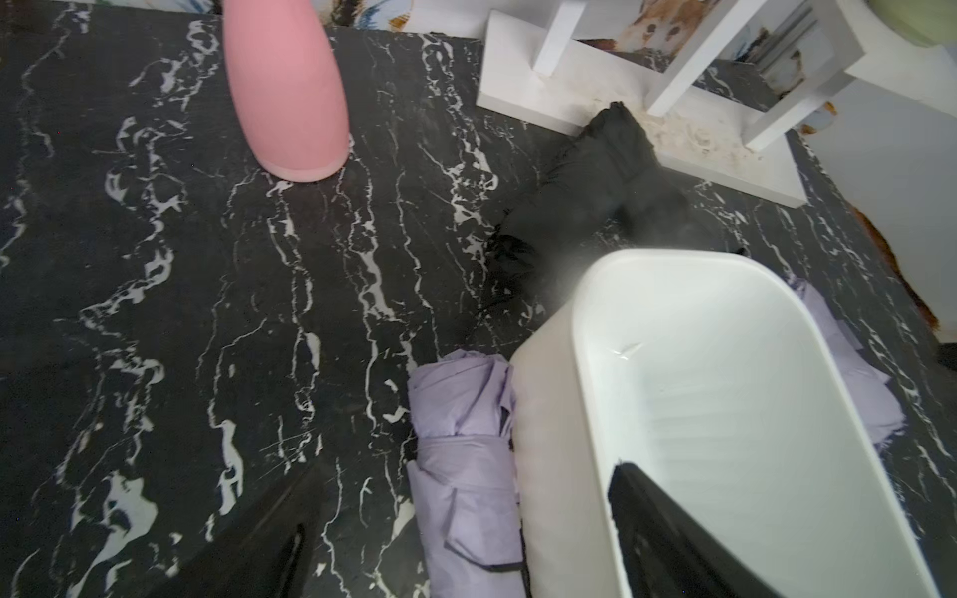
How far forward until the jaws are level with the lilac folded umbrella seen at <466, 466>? 70 mm
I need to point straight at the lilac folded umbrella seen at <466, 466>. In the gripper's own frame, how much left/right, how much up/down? left by 1 mm and down by 86 mm
